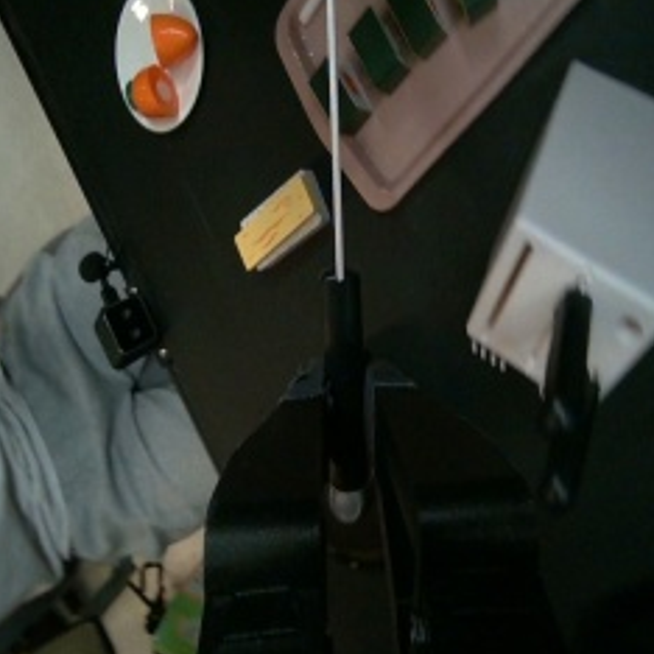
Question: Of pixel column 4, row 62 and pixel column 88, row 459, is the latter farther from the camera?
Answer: no

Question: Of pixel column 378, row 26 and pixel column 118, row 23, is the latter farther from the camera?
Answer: yes

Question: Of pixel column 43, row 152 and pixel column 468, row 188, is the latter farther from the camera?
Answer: no

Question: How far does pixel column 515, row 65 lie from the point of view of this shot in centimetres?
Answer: 29.5 centimeters

